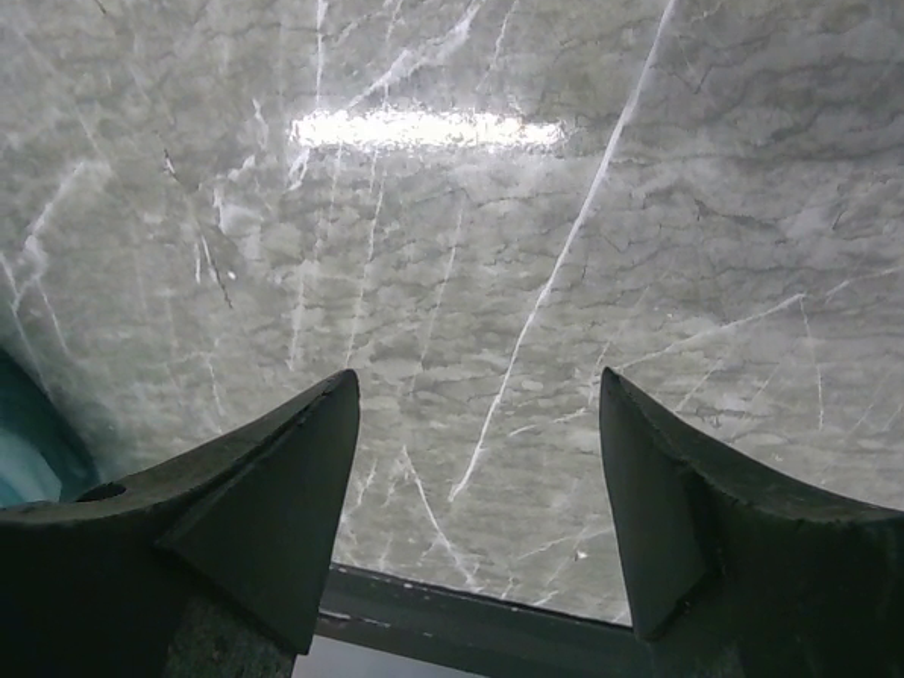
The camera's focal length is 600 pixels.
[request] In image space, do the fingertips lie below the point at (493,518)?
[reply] no
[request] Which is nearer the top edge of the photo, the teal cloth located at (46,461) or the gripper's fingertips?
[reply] the gripper's fingertips
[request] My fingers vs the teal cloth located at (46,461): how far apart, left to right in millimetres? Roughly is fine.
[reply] left by 301 mm
